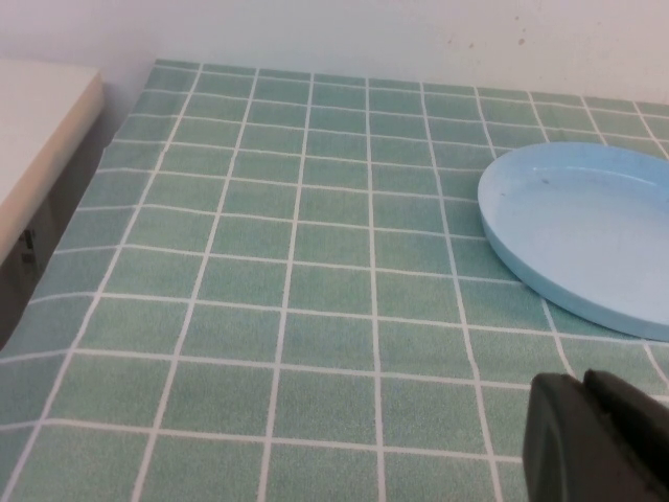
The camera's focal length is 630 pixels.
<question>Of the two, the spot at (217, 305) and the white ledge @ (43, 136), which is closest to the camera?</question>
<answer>The spot at (217, 305).</answer>
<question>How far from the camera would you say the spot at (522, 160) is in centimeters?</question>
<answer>46.1 cm.</answer>
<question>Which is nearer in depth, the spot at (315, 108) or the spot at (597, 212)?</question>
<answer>The spot at (597, 212).</answer>
